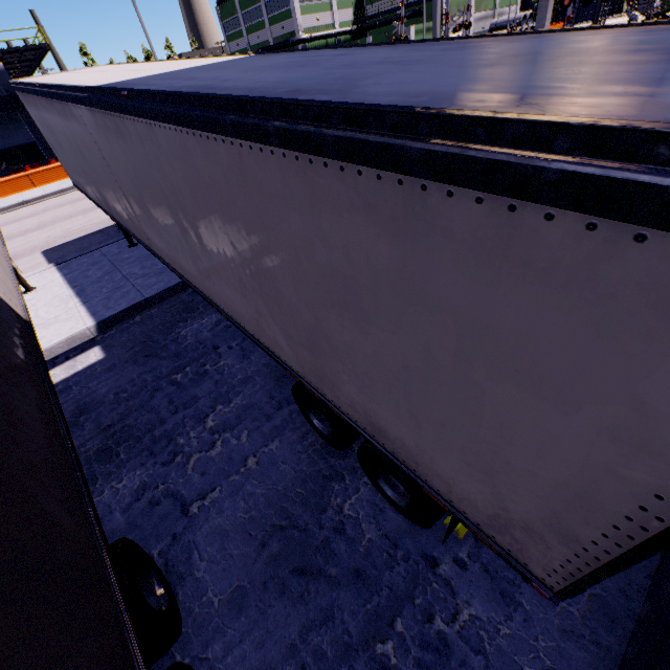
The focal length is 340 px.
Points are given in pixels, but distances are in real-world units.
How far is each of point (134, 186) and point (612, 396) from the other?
603 centimetres

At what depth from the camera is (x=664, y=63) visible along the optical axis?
141cm

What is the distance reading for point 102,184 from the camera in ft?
23.2

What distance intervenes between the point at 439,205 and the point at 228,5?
8973 cm

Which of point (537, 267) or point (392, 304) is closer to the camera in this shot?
point (537, 267)

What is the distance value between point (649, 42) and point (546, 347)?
1.97 metres

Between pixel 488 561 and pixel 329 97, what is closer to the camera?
pixel 329 97

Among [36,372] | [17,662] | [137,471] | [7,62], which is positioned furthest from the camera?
[7,62]

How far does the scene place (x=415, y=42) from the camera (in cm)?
355

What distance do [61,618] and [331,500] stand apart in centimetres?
275

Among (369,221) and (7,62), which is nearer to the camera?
(369,221)

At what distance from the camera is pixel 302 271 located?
251 cm

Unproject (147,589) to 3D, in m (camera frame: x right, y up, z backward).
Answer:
(-1.91, -2.59, -3.40)

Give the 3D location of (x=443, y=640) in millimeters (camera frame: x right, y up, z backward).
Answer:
(1006, -2832, -3109)

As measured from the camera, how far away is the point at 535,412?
5.08 feet

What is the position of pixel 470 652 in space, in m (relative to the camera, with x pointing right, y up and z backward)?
(1.23, -2.87, -3.03)

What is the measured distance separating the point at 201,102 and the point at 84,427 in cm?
551

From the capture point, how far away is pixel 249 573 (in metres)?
3.71

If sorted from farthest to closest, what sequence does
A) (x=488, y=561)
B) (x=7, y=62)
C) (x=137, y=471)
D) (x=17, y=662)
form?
(x=7, y=62) → (x=137, y=471) → (x=488, y=561) → (x=17, y=662)

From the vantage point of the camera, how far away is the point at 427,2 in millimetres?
53156

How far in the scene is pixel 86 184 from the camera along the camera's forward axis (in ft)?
29.2

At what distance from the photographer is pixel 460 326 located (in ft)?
5.28

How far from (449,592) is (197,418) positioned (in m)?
4.10
